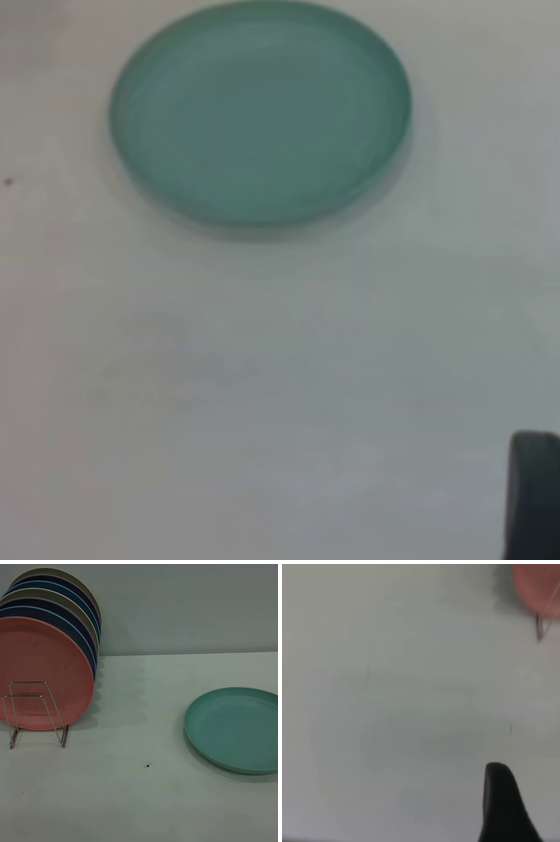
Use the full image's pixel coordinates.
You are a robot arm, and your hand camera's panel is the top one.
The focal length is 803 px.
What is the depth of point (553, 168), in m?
0.54
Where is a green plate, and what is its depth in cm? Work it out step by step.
Location: (261, 107)
Endpoints: (108, 113), (411, 113)
Size in the image = 411 - 108 = 303 px
Actual size ≈ 20.2 cm
Distance from the camera = focal length · actual size / size in the image = 803 · 20.2 / 303 = 53.5 cm
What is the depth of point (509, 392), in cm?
45.9
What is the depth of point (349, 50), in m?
0.58
